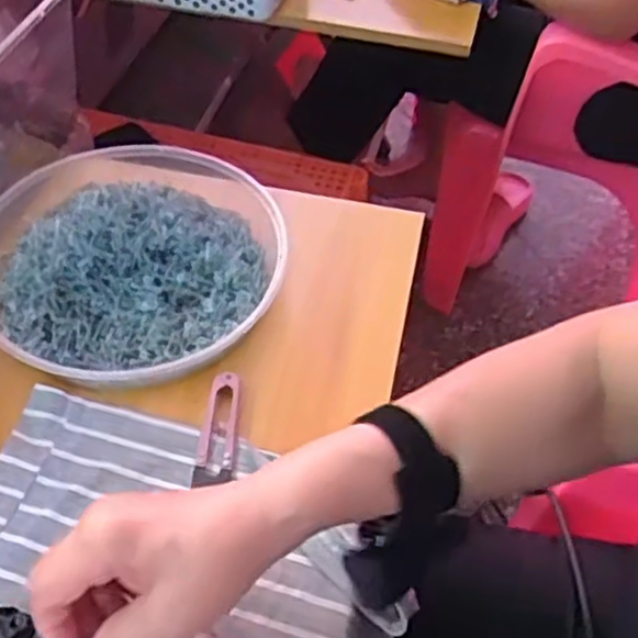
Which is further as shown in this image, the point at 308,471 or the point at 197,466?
the point at 197,466

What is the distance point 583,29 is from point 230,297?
0.56m

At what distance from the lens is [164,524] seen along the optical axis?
1.169 feet

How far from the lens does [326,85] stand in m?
1.16

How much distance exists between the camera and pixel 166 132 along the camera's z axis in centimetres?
105.4

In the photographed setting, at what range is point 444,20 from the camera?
3.027ft

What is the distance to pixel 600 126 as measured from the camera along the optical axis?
99.7cm

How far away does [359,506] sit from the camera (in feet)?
1.27

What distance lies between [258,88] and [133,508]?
1.05 m

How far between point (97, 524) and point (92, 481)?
132 mm

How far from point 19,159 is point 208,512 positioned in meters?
0.40

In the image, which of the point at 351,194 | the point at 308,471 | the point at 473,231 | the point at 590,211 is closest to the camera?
the point at 308,471

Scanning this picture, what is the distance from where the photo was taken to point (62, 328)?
1.722 ft

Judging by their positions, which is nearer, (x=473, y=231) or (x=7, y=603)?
(x=7, y=603)

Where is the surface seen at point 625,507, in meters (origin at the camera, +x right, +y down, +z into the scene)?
(0.210, 0.130, 0.565)

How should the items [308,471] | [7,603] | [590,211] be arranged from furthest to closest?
[590,211] > [7,603] > [308,471]

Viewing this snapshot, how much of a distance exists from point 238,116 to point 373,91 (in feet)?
1.07

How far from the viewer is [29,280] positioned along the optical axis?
0.53 meters

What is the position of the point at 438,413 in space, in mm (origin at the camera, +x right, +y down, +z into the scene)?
(60, 48, 409)

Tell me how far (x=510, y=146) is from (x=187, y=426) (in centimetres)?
70.2

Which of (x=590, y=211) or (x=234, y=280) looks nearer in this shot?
(x=234, y=280)

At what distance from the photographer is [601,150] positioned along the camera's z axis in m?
1.04

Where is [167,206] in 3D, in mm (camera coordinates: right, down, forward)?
(-110, -81, 562)
